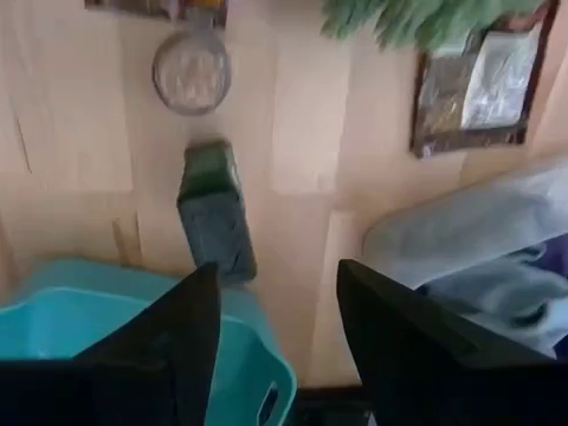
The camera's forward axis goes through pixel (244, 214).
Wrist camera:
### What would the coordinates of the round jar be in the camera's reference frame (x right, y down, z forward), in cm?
-2.3, -6.7, 17.9

